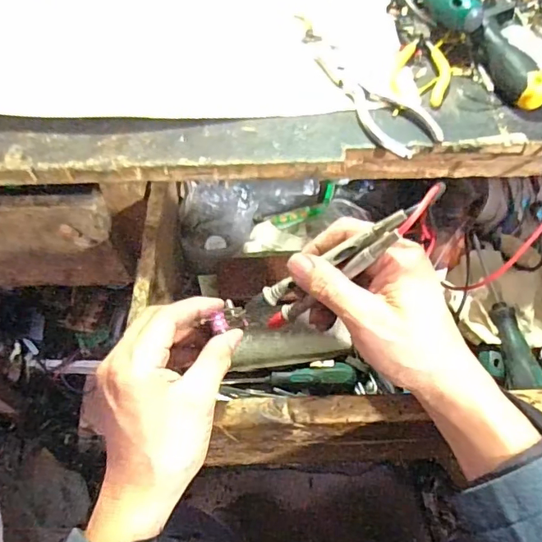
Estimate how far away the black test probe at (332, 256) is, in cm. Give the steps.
Edge pixels: (248, 309), (413, 207)
Actual span across the view ~ 12.8 cm
Apparent span = sqrt((413 - 248)**2 + (309 - 207)**2) = 194 px
Focal length ~ 500 px
Distance from the camera = focal length * actual span / apparent span = 500 * 12.8 / 194 = 33.0 cm
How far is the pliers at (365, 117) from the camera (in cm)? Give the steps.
Edge pixels: (316, 62), (442, 131)
Actual span across the view ~ 11.9 cm
Apparent span = sqrt((442 - 316)**2 + (131 - 62)**2) = 144 px
Distance from the camera = focal length * actual span / apparent span = 500 * 11.9 / 144 = 41.3 cm
